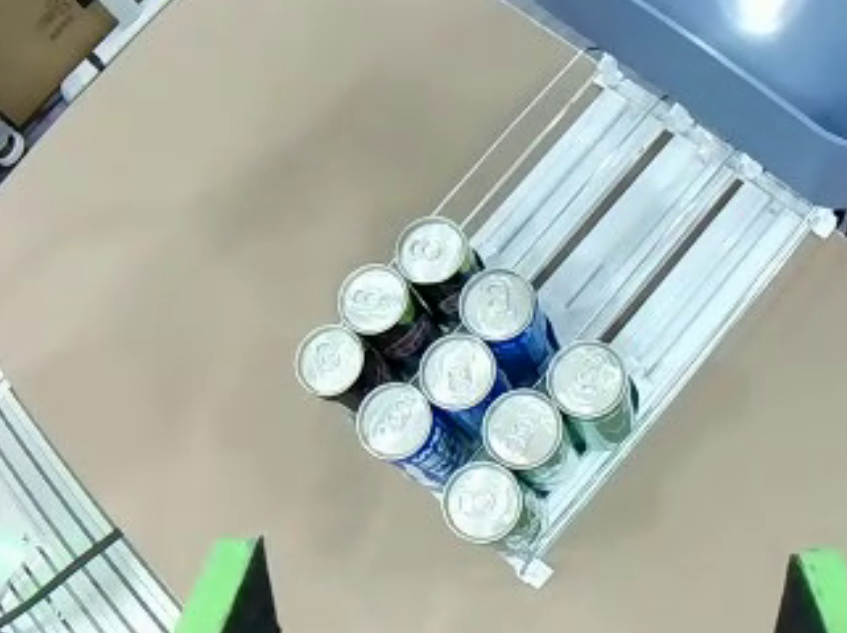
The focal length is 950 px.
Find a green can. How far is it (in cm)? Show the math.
Pixel: (592, 386)
Endpoints: (563, 415), (627, 373)
Size in the image = sqrt((627 - 563)**2 + (415 - 373)**2) = 77 px
Actual size ~ 4.9 cm
Distance from the camera = focal length * actual size / size in the image = 950 * 4.9 / 77 = 60.5 cm
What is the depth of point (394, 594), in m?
0.72
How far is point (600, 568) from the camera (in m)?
0.70
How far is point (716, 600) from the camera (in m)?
0.68
